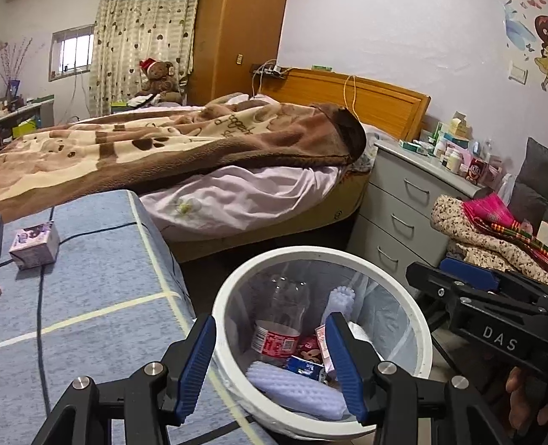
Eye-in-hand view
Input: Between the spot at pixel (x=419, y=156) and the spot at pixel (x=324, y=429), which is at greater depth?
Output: The spot at pixel (x=419, y=156)
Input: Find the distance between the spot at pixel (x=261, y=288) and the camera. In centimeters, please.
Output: Around 31.6 cm
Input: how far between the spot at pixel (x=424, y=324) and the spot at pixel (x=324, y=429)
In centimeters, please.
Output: Around 17.1 cm
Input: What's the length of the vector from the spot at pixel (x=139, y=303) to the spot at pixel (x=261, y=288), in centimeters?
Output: Around 15.0 cm
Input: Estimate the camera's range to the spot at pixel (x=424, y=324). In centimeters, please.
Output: Around 24.1 cm
